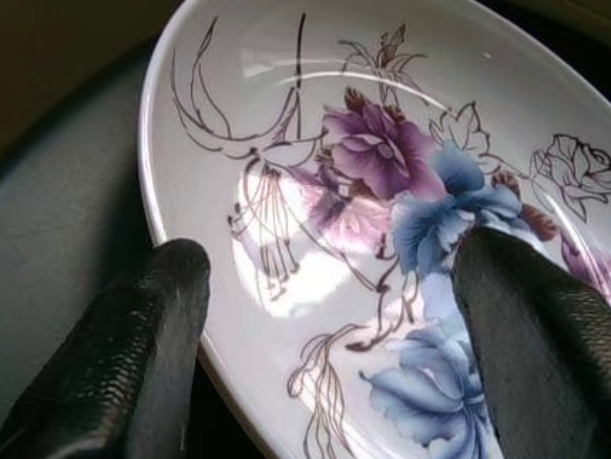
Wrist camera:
Determine whether pixel (524, 327) is positioned farther from the camera than pixel (174, 146).
A: Yes
B: No
=> B: No
What distance separates pixel (251, 334) from the camera?
A: 0.442m
B: 0.249m
C: 0.079m
D: 0.140m
=> D: 0.140m
Is pixel (476, 329) farther from the camera than pixel (608, 310), or is it the other way around?
A: pixel (608, 310)
B: pixel (476, 329)
=> B: pixel (476, 329)
Determine whether pixel (272, 117) is located at a distance greater than 0.3m from the camera.
A: No
B: Yes
=> A: No
What's the depth of pixel (353, 262) in this frame?
A: 0.082m
B: 0.172m
=> B: 0.172m
How much distance lies between pixel (608, 310) and pixel (174, 146), point to point?
A: 0.111m
B: 0.159m
=> A: 0.111m
